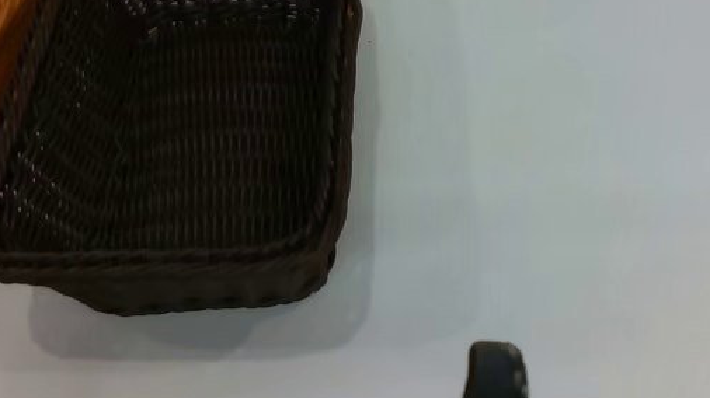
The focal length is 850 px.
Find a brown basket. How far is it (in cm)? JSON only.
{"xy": [164, 164], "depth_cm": 57.8}
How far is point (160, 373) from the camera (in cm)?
49.5
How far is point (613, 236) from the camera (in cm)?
54.3
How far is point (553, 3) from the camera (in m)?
0.670
